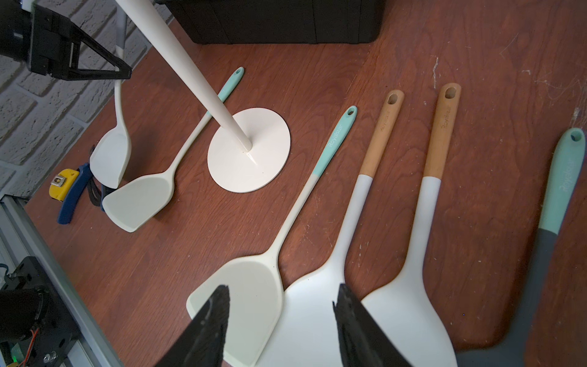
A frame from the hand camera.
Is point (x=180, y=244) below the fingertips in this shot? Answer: No.
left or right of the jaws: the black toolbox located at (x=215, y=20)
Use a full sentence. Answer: The lateral correction needed for the black toolbox is to the left.
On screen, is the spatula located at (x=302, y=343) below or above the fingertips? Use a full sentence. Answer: The spatula located at (x=302, y=343) appears below the fingertips in the picture.
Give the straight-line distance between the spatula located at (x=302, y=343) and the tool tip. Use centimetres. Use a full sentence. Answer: The spatula located at (x=302, y=343) lies roughly 15.4 cm from the fingertips.
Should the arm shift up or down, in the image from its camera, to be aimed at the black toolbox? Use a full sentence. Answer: From the wrist cam's viewpoint, getting the tool on the black toolbox means going up.
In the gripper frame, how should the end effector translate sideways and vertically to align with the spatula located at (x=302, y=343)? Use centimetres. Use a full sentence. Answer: The alignment correction needed for the spatula located at (x=302, y=343) in the gripper's frame is 1.9 cm right and 14.3 cm down.
